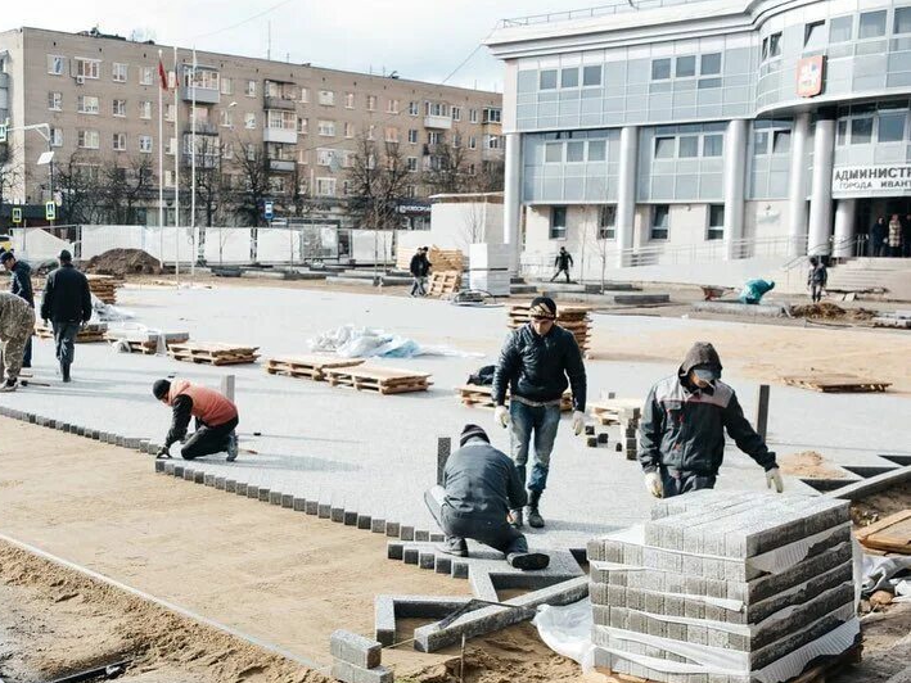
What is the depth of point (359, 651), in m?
6.41
